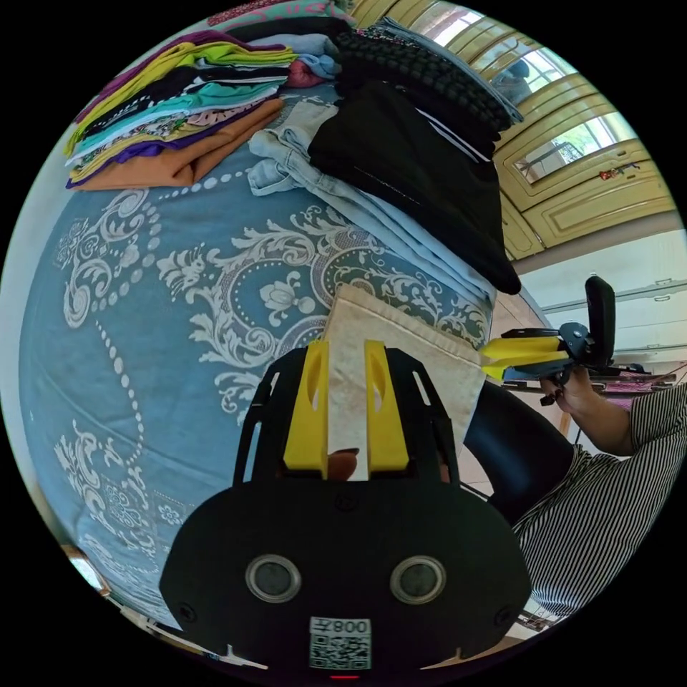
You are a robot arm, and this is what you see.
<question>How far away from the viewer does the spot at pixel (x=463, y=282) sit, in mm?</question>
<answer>~342 millimetres</answer>
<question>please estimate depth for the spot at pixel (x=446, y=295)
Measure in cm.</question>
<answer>~35.5 centimetres</answer>
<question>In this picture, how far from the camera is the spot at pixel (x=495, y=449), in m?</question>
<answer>~0.356 metres</answer>
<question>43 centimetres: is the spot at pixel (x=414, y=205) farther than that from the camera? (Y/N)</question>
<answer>N</answer>
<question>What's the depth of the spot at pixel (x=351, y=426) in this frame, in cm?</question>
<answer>~28.7 centimetres</answer>
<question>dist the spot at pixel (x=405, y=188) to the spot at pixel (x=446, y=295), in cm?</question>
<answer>~21.2 centimetres</answer>
